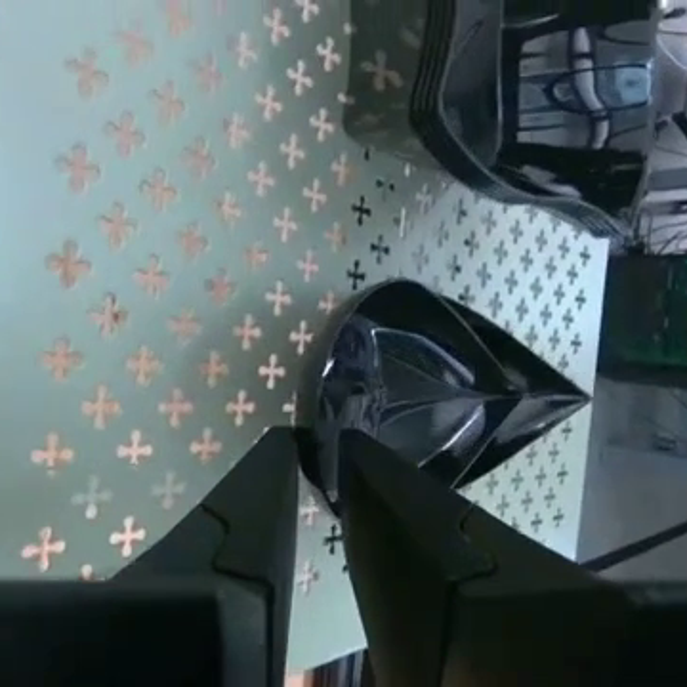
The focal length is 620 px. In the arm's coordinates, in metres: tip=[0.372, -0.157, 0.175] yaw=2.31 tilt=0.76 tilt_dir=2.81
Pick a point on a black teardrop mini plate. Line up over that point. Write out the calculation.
Black teardrop mini plate: at (439, 390)
Where the gripper would land: (233, 436)
Gap right in the image ~ 0.039 m
Gap up in the image ~ 0.009 m
Image right, in the arm's axes = (cos(yaw), sin(yaw)) = (cos(2.31), sin(2.31)) = (-0.674, 0.739)
Image up, in the arm's axes = (-sin(yaw), cos(yaw)) = (-0.739, -0.674)
Move = gap right * image right + gap up * image up = 0.039 * (-0.674, 0.739) + 0.009 * (-0.739, -0.674) = (-0.033, 0.023) m
New position = tip + move = (0.372, -0.157) + (-0.033, 0.023) = (0.339, -0.134) m
Length of the move = sqrt((-0.033)**2 + 0.023**2) = 0.040 m
Lined up before the move (within 0.02 m)? 0.040 >= 0.02, so no
